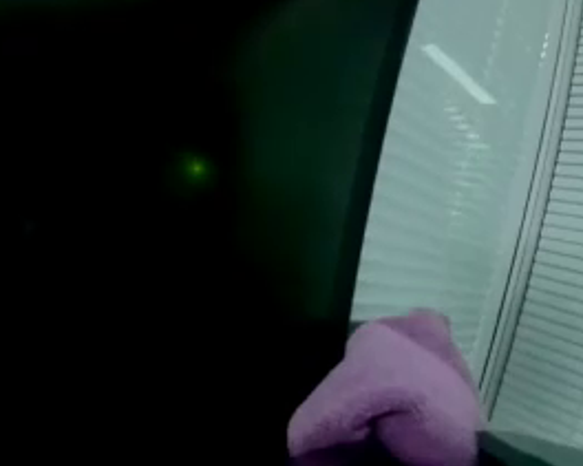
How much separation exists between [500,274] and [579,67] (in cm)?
43.2

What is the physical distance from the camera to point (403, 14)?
0.098 metres

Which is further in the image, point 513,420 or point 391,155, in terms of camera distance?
point 513,420

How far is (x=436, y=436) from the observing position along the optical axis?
7.2 centimetres

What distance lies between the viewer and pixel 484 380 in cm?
46.0

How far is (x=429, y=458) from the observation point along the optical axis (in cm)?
7.1

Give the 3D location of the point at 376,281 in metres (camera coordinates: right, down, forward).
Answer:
(0.090, 0.053, 0.356)

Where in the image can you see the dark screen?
[23, 266]

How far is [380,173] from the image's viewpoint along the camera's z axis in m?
0.346

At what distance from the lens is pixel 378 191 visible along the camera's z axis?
34.8 centimetres

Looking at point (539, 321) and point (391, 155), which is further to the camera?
point (539, 321)

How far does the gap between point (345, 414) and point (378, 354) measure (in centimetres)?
2.0

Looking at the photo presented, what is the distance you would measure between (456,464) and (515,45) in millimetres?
561

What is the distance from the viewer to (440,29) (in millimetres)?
344

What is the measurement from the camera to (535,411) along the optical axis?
40.3 cm

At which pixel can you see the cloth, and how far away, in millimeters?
(391,389), 83 millimeters

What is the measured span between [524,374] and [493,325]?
113 millimetres

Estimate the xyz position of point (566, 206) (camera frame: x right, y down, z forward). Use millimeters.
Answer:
(441, -59, 424)
